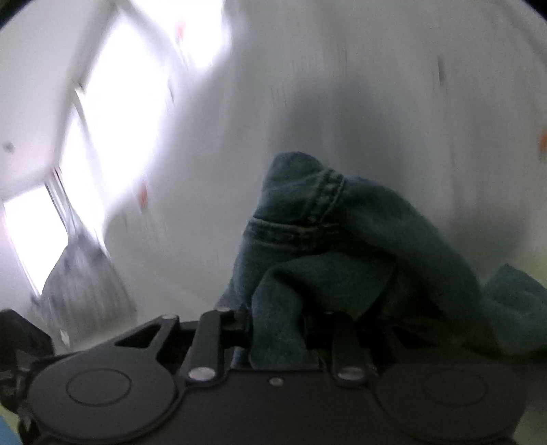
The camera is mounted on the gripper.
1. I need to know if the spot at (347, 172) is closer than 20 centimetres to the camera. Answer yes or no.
No
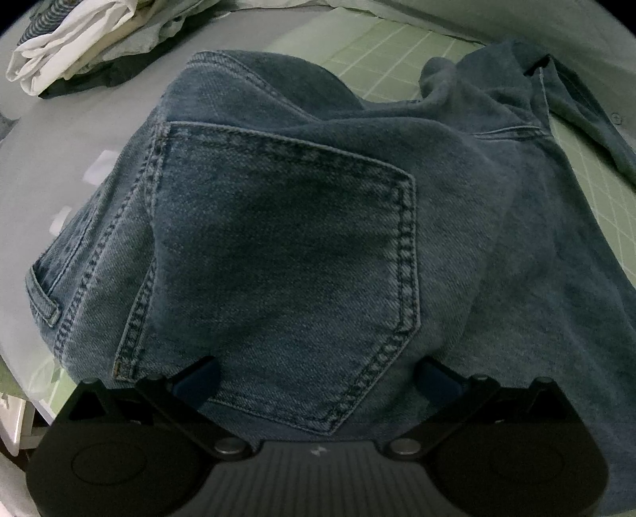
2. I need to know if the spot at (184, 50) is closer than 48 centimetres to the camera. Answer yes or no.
Yes
